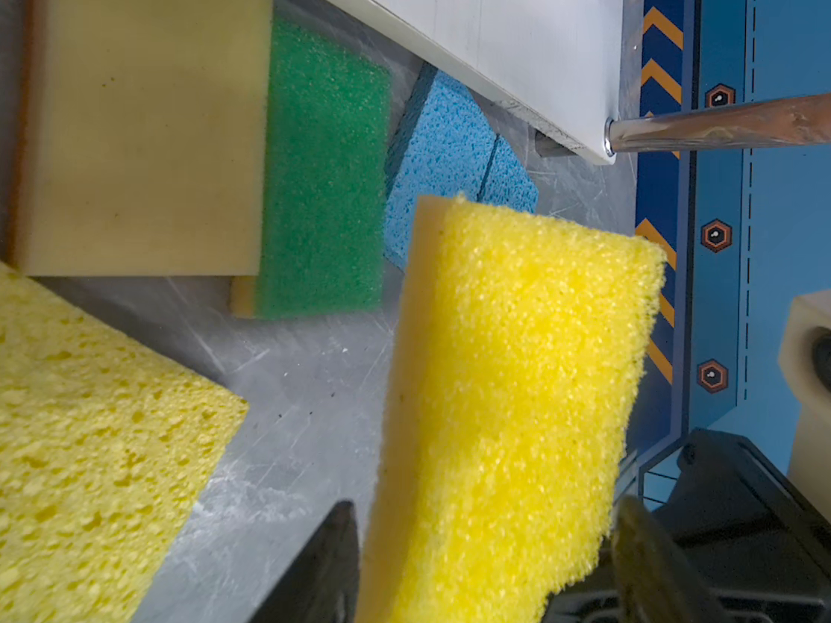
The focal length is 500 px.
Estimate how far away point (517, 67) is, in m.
0.28
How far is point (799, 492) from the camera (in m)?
0.17
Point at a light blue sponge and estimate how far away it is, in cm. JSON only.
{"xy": [449, 151], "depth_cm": 31.6}
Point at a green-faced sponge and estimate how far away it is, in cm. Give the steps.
Location: (324, 173)
Opposite edges: (303, 314), (344, 49)
Apparent size = √((344 − 303)² + (314 − 49)²) = 268 px
Physical size ≈ 11.4 cm
Depth = focal length × physical size / apparent size = 500 × 11.4 / 268 = 21.3 cm
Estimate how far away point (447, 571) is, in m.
0.11
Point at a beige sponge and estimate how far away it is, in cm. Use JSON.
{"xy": [147, 112], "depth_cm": 16.1}
